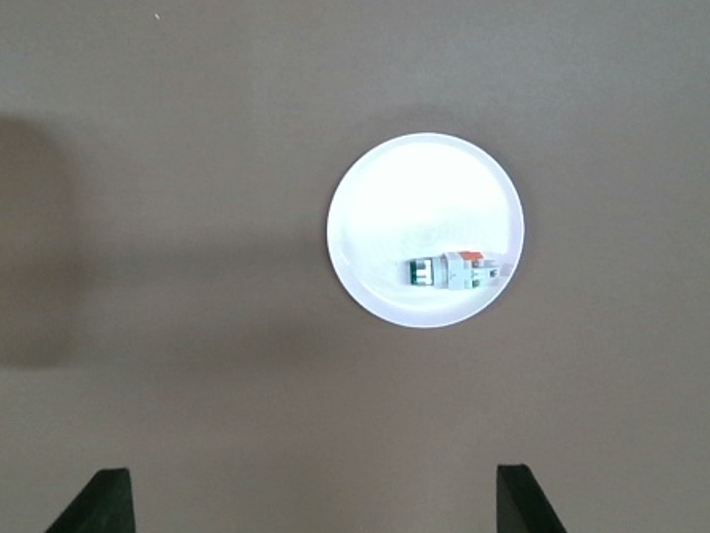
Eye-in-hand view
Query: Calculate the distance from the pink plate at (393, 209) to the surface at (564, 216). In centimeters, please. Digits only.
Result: 16.4
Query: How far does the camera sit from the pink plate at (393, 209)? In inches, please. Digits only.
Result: 23.2
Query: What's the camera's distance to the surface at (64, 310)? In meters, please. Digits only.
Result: 0.626
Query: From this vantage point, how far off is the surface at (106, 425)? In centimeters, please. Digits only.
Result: 64.8
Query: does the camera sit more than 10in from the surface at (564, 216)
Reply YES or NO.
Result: YES
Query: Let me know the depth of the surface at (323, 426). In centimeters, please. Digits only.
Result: 63.9
